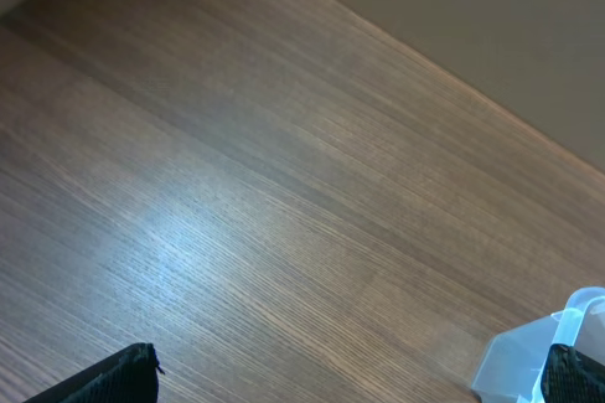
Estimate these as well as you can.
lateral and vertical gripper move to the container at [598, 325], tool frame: Right: 189 millimetres, down: 136 millimetres
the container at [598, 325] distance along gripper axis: 172 millimetres
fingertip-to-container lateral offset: Right: 189 millimetres
